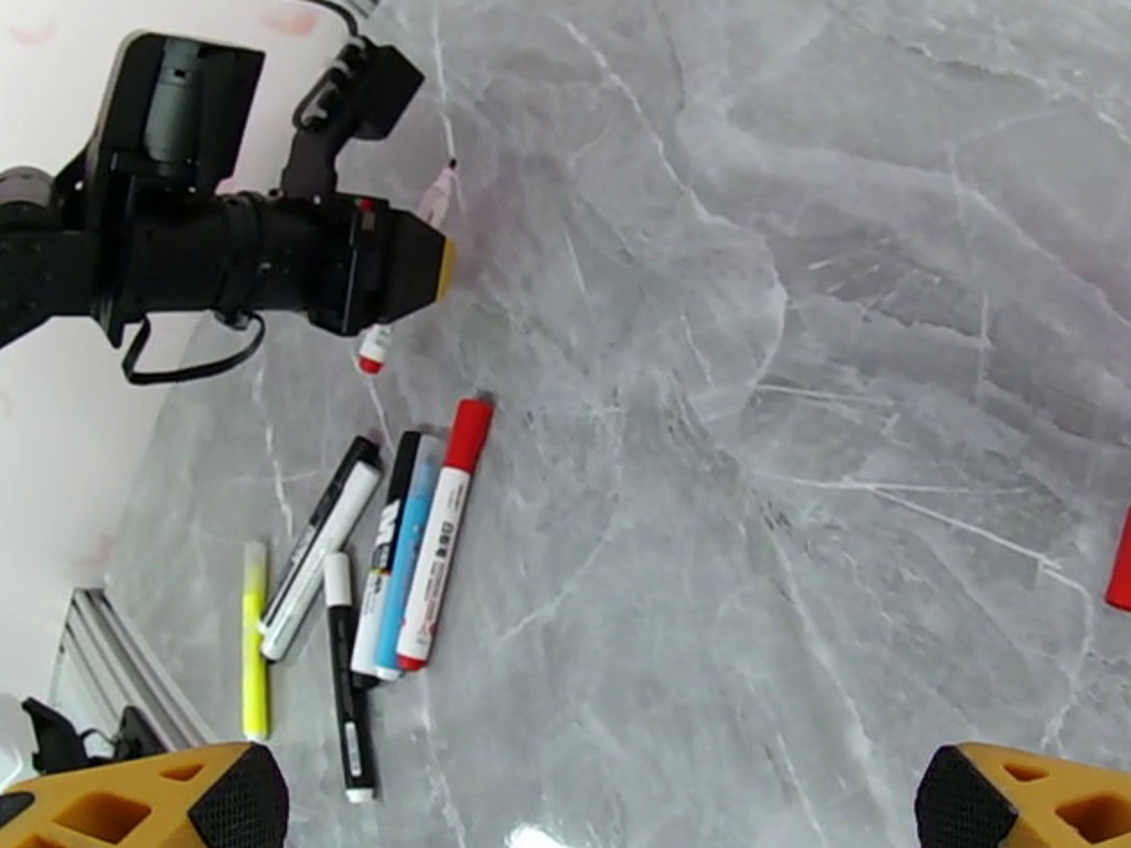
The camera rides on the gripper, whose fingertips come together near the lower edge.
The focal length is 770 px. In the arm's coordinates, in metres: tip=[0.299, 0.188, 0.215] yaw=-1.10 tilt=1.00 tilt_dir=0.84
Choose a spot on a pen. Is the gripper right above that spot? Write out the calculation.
Pen: pixel (350, 705)
Where the gripper would land: (872, 749)
Gap right in the image ≈ -0.267 m
Gap up in the image ≈ 0.026 m
Image right, in the arm's axes = (cos(yaw), sin(yaw)) = (cos(-1.10), sin(-1.10)) = (0.454, -0.891)
Image up, in the arm's axes = (-sin(yaw), cos(yaw)) = (0.891, 0.454)
Move = gap right × image right + gap up × image up = -0.267 × (0.454, -0.891) + 0.026 × (0.891, 0.454) = (-0.098, 0.250) m
Target = tip + move = (0.299, 0.188) + (-0.098, 0.250) = (0.201, 0.438) m
Length of the move = √((-0.098)² + 0.250²) = 0.269 m
Lined up (within 0.02 m)? 0.269 ≥ 0.02, so no
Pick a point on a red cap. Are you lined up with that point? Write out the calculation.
Red cap: pixel (476, 412)
Where the gripper would land: (872, 749)
Gap right in the image ≈ -0.183 m
Gap up in the image ≈ 0.178 m
Image right, in the arm's axes = (cos(yaw), sin(yaw)) = (cos(-1.10), sin(-1.10)) = (0.454, -0.891)
Image up, in the arm's axes = (-sin(yaw), cos(yaw)) = (0.891, 0.454)
Move = gap right × image right + gap up × image up = -0.183 × (0.454, -0.891) + 0.178 × (0.891, 0.454) = (0.076, 0.244) m
Target = tip + move = (0.299, 0.188) + (0.076, 0.244) = (0.375, 0.432) m
Length of the move = √(0.076² + 0.244²) = 0.256 m
Lined up (within 0.02 m)? 0.256 ≥ 0.02, so no
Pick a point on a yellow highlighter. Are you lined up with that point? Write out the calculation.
Yellow highlighter: pixel (255, 557)
Where the gripper would land: (872, 749)
Gap right in the image ≈ -0.379 m
Gap up in the image ≈ 0.121 m
Image right, in the arm's axes = (cos(yaw), sin(yaw)) = (cos(-1.10), sin(-1.10)) = (0.454, -0.891)
Image up, in the arm's axes = (-sin(yaw), cos(yaw)) = (0.891, 0.454)
Move = gap right × image right + gap up × image up = -0.379 × (0.454, -0.891) + 0.121 × (0.891, 0.454) = (-0.064, 0.393) m
Target = tip + move = (0.299, 0.188) + (-0.064, 0.393) = (0.235, 0.581) m
Length of the move = √((-0.064)² + 0.393²) = 0.398 m
Lined up (within 0.02 m)? 0.398 ≥ 0.02, so no
